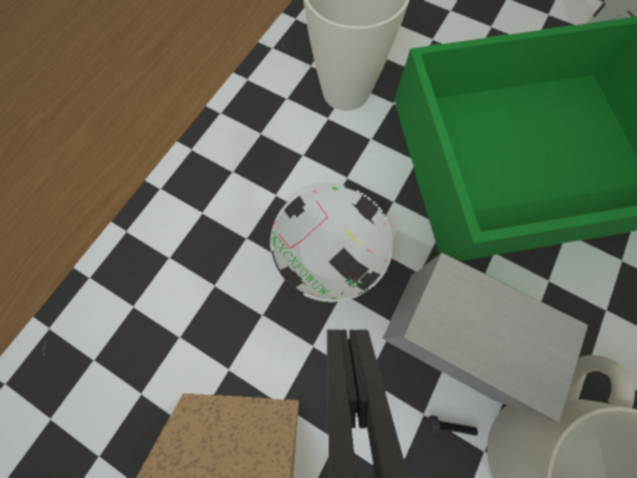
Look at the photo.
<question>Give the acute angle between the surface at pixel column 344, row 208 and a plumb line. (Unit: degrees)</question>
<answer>47°</answer>
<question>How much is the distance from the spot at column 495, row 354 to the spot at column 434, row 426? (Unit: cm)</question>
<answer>8.3 centimetres</answer>
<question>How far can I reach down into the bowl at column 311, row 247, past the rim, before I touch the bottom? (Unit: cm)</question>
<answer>2.2 centimetres</answer>
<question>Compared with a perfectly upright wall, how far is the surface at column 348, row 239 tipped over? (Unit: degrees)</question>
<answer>90°</answer>
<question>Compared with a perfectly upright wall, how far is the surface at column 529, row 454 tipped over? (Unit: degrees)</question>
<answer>2°</answer>
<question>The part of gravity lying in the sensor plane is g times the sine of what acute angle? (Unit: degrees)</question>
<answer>17°</answer>
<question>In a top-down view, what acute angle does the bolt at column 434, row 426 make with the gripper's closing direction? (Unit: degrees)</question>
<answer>8°</answer>
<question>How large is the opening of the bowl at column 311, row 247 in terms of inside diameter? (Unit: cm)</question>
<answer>9.4 centimetres</answer>
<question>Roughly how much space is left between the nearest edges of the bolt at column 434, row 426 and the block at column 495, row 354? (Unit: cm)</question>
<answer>2.3 centimetres</answer>
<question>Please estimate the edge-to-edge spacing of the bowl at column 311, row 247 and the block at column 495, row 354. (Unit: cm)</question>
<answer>2.3 centimetres</answer>
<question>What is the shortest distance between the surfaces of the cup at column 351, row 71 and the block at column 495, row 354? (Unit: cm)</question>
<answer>16.1 centimetres</answer>
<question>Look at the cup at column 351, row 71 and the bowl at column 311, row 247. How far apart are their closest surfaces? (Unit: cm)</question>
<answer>9.0 centimetres</answer>
